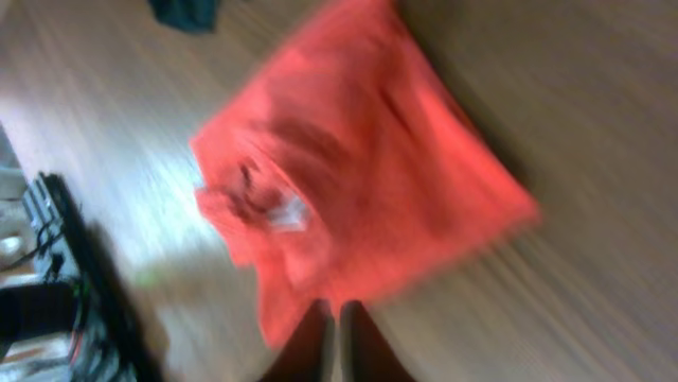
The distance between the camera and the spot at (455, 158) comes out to 23 centimeters.
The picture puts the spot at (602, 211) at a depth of 21 centimeters.
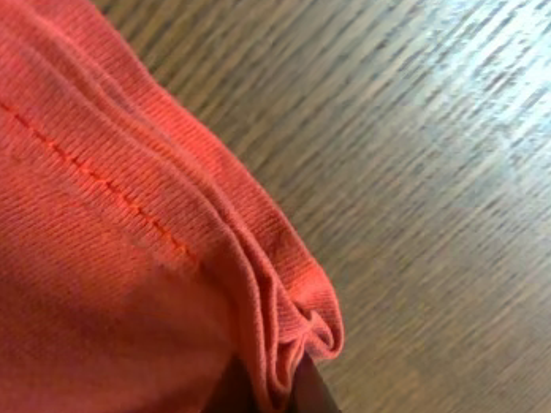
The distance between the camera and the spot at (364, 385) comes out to 12 centimeters.
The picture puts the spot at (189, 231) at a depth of 9 centimeters.
